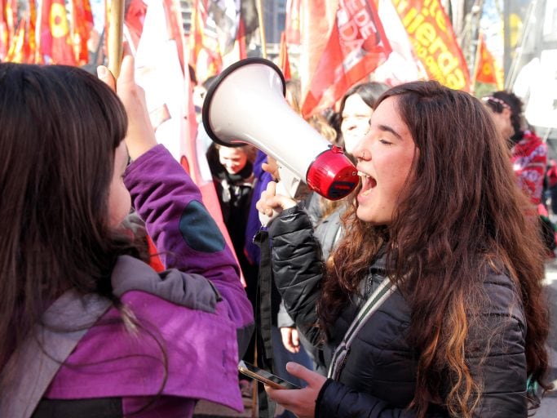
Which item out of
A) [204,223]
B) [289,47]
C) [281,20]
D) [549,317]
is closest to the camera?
[204,223]

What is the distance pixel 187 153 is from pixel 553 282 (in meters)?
5.35

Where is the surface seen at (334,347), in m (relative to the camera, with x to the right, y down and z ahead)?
(0.16, 0.40, 1.81)

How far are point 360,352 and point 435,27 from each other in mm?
3918

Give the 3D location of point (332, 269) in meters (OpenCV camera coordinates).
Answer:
(0.17, 0.19, 1.94)

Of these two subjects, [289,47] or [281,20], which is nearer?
[289,47]

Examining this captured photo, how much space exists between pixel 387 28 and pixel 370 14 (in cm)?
35

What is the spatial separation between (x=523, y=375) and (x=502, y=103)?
3.91 m

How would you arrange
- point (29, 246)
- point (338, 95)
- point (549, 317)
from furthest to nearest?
point (338, 95)
point (549, 317)
point (29, 246)

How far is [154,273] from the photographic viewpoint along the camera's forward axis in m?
0.95

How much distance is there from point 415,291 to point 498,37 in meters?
11.0

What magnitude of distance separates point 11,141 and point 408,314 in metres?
0.98

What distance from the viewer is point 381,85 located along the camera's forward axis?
135 inches

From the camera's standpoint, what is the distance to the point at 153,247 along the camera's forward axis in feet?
4.69

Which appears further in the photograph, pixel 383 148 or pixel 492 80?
pixel 492 80

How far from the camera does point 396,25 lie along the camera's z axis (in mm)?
4670

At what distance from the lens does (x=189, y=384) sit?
0.91 m

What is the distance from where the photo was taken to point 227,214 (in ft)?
13.8

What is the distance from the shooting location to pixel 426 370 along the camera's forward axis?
56.3 inches

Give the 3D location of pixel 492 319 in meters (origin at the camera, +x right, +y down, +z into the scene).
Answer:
(0.48, 0.25, 1.41)

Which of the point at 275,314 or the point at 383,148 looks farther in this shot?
the point at 275,314

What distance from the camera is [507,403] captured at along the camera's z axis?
4.46 feet

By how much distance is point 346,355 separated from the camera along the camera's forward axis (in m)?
1.57
